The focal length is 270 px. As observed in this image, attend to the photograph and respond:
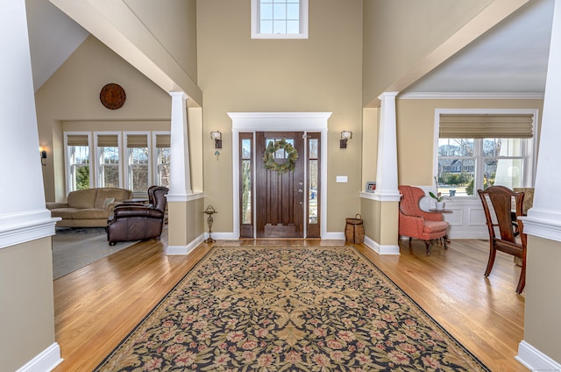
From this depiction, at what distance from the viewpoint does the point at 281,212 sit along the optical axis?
5.38 meters

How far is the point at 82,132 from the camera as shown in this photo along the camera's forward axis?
730cm

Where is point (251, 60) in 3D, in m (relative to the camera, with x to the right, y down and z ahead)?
(-0.57, -2.42, 5.22)

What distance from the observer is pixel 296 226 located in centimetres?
538

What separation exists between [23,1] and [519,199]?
435cm

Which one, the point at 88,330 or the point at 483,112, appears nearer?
the point at 88,330

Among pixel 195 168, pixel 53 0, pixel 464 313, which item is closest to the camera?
pixel 53 0

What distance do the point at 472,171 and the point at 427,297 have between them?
401cm

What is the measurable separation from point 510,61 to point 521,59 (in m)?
0.12

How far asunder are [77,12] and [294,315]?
3097mm

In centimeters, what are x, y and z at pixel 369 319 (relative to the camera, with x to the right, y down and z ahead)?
(77, 116, 235)

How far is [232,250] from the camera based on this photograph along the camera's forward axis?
4539mm

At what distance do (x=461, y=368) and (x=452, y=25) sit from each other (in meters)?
2.71

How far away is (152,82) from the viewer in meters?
6.89

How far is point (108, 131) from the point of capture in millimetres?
7297

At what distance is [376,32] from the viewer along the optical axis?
4.40 m

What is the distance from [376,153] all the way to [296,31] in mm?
2874

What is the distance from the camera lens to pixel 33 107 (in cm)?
165

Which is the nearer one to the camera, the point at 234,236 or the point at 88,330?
the point at 88,330

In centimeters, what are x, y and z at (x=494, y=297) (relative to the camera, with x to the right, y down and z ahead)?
(223, 116, 280)

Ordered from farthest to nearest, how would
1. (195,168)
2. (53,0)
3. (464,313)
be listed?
(195,168) → (464,313) → (53,0)

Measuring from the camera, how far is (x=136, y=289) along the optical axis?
300 cm
